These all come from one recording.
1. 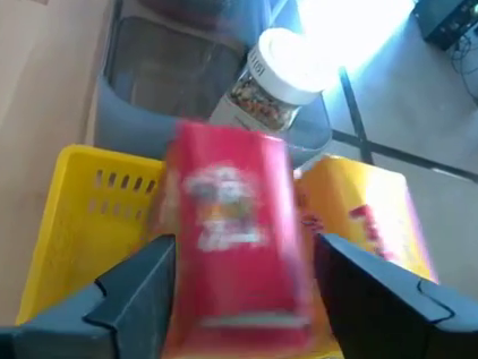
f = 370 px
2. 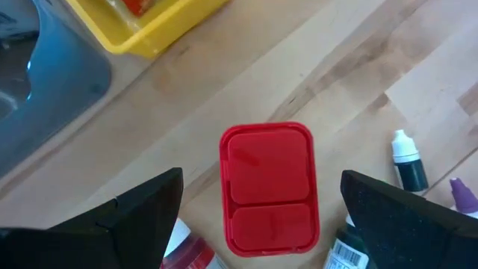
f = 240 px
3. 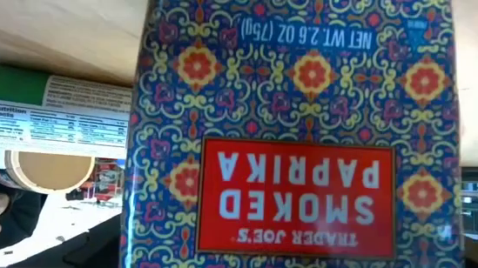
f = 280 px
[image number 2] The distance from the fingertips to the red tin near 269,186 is 1 cm.
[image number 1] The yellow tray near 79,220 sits 14 cm from the gripper's fingertips.
